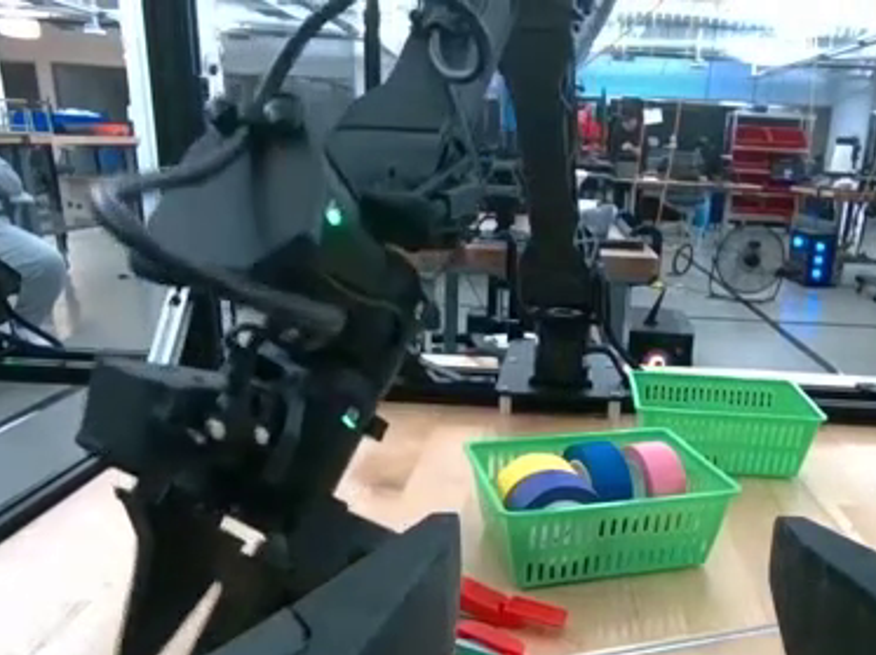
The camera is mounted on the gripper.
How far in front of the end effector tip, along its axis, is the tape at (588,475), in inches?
Approx. 13.3 in
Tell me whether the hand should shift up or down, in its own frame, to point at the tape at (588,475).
Down
